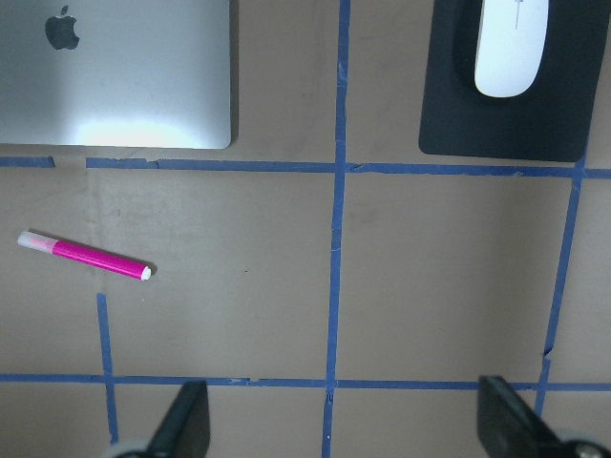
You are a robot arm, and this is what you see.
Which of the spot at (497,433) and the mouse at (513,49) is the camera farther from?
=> The mouse at (513,49)
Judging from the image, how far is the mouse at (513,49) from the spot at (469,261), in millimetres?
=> 206 mm
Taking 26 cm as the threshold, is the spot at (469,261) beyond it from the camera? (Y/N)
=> Y
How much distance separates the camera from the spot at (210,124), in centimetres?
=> 42.1 cm
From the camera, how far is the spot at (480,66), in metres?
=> 0.399 m
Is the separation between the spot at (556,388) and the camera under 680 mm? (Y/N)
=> Y
